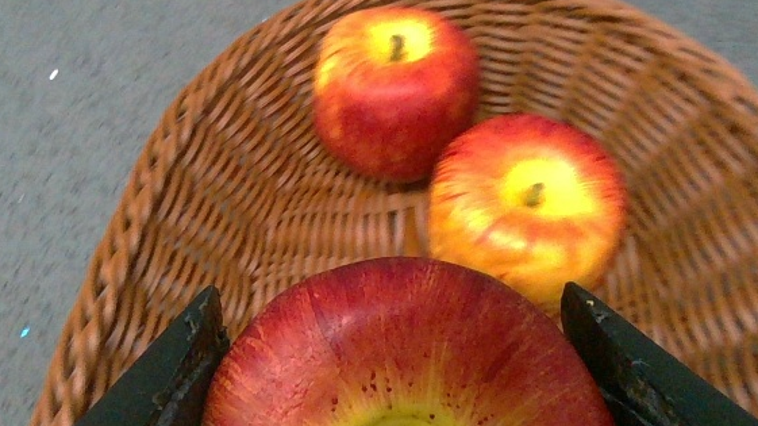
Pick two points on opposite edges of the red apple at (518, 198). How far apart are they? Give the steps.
True span: about 6.2 cm
Edge pixels: (439, 160), (617, 246)
Span in pixels = sqrt((617 - 439)^2 + (246 - 160)^2) = 198 px
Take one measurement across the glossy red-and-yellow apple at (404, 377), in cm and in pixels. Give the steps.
True span: about 5.5 cm
Edge pixels: (214, 377), (591, 377)
Span in pixels = 591 - 214 = 377 px
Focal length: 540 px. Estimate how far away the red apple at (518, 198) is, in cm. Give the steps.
Depth = focal length * true span / span in pixels = 540 * 6.2 / 198 = 16.9 cm
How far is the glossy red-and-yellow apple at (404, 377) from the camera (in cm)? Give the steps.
Depth = focal length * true span / span in pixels = 540 * 5.5 / 377 = 7.9 cm
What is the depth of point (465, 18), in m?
0.254
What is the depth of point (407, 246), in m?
0.234
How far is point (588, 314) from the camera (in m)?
0.087
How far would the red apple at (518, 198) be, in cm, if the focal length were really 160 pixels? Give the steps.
Depth = focal length * true span / span in pixels = 160 * 6.2 / 198 = 5.0 cm
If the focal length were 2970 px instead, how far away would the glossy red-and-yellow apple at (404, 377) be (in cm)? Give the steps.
Depth = focal length * true span / span in pixels = 2970 * 5.5 / 377 = 43.3 cm
